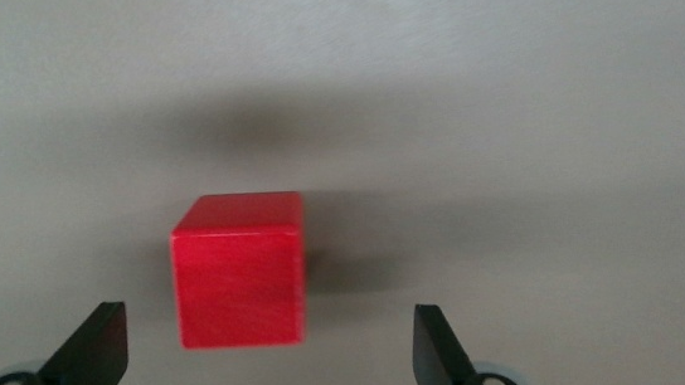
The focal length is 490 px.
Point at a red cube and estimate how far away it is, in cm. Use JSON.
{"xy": [239, 268], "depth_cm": 19.3}
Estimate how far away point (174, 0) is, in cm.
22.4
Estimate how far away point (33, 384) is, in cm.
10.5
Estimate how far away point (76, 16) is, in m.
0.226
